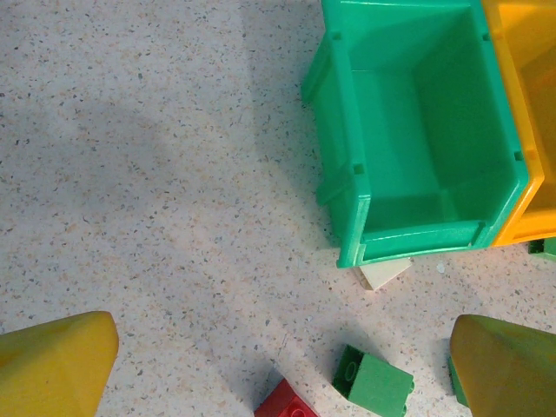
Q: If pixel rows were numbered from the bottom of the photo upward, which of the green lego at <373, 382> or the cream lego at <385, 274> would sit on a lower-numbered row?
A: The green lego.
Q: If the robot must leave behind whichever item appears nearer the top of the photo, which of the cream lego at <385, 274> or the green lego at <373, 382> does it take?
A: The green lego.
